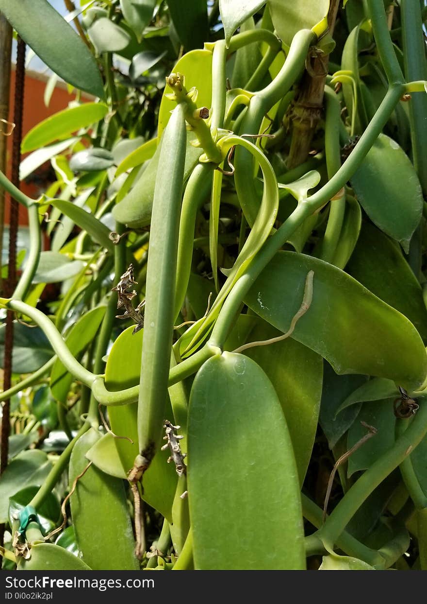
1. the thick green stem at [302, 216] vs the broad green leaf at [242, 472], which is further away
thick green stem
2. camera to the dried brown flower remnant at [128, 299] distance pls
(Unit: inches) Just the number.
16.3
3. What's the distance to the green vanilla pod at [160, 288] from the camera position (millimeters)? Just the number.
347
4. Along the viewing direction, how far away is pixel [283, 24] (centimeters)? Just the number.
46.3
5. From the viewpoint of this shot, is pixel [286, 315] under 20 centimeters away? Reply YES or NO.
NO
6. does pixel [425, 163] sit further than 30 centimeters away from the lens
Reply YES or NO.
YES
